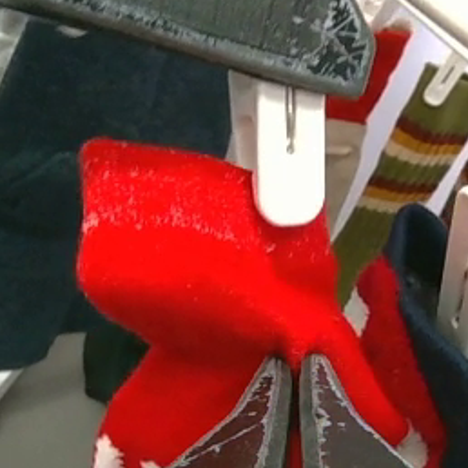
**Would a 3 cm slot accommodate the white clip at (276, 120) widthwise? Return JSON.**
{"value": true}

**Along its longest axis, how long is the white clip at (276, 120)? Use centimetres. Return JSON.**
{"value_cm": 2.6}

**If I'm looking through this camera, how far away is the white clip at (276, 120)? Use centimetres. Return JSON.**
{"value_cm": 13.5}

